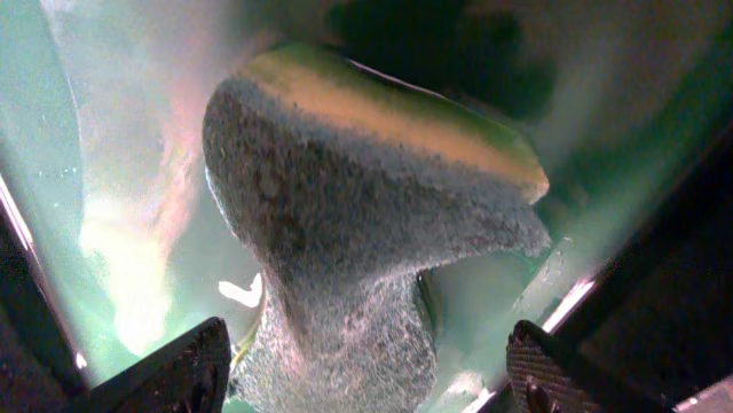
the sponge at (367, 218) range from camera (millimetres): 70
